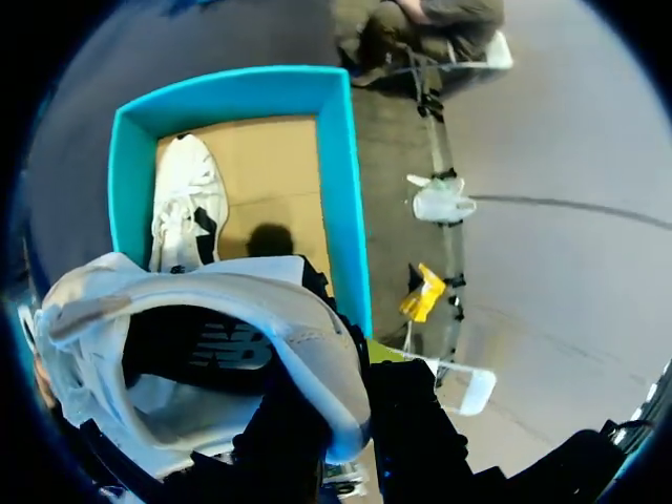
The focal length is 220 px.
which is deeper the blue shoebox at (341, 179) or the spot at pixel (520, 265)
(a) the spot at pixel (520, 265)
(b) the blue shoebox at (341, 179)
(a)

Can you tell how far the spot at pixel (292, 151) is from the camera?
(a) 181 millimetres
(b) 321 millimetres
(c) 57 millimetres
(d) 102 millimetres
(b)

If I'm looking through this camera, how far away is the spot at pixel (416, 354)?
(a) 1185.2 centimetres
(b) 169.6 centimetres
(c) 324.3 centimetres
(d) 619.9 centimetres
(b)

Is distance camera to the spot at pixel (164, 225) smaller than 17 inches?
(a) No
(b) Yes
(b)

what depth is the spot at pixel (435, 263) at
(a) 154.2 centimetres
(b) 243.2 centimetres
(a)

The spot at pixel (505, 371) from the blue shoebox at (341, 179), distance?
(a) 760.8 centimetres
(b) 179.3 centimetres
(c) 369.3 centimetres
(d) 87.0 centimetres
(b)

